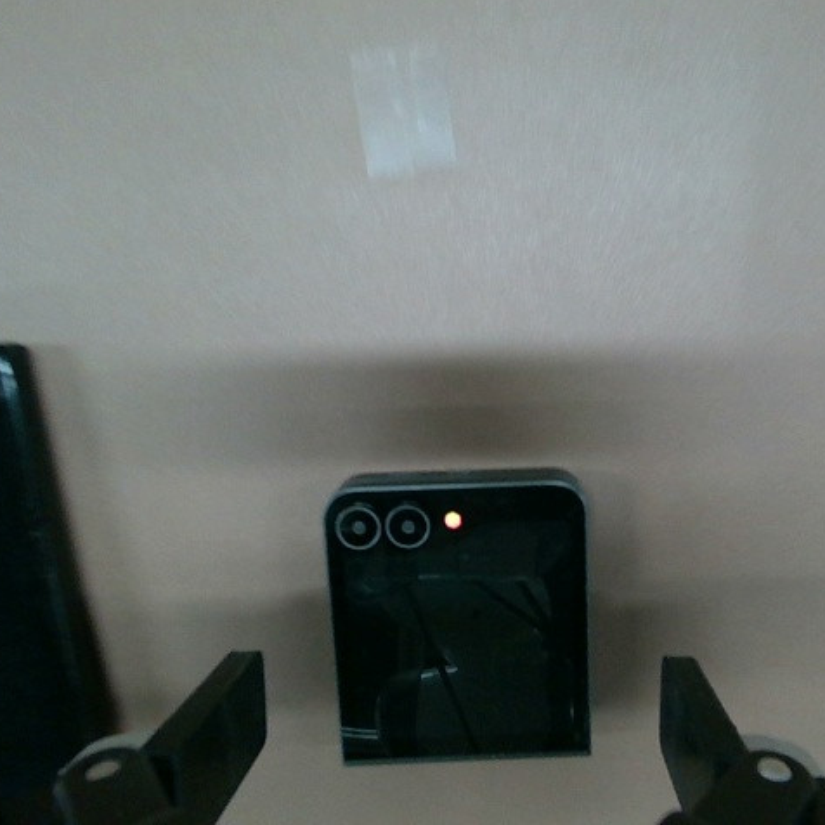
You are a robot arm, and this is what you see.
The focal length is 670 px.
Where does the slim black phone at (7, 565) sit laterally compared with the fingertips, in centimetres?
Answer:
12.8 cm to the left, approximately.
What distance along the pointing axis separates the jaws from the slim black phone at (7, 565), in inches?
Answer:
0.8 in ahead.
